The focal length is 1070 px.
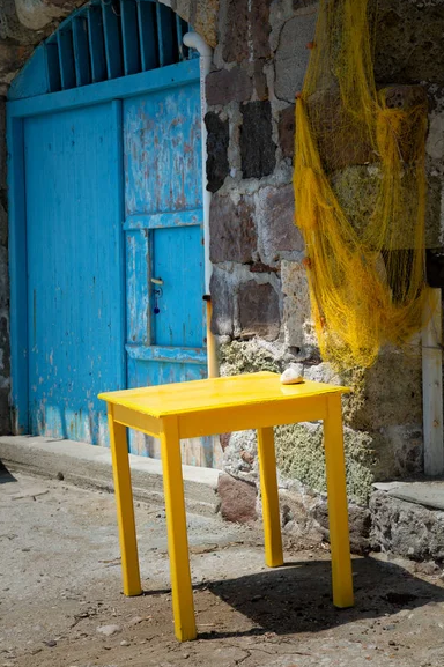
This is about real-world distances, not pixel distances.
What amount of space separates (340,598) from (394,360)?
980 mm

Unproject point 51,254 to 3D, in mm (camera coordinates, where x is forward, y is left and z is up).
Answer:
(6180, 990, 456)

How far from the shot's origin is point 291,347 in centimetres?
436

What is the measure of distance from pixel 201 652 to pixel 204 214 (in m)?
2.26

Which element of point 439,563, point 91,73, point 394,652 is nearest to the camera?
point 394,652

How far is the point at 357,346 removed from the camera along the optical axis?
400cm

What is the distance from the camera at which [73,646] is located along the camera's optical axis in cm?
335

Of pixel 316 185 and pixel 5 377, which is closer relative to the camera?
pixel 316 185

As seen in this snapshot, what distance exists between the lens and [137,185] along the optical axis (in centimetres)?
558

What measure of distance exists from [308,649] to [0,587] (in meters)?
1.36

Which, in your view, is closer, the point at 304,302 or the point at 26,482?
the point at 304,302

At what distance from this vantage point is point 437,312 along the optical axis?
4077 mm

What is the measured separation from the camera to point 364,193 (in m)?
3.98

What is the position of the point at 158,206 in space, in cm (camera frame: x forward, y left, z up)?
(546, 32, 65)

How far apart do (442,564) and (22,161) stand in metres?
3.75

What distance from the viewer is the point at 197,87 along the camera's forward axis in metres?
5.17

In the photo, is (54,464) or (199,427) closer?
(199,427)

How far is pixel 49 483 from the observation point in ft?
18.8

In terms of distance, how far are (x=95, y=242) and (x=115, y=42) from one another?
3.52ft

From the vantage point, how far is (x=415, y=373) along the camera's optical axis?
4128mm

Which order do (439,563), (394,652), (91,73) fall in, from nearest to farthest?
(394,652) → (439,563) → (91,73)

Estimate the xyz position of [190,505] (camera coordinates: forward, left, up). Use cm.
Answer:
(493, 15, -80)

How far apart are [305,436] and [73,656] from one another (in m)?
1.41
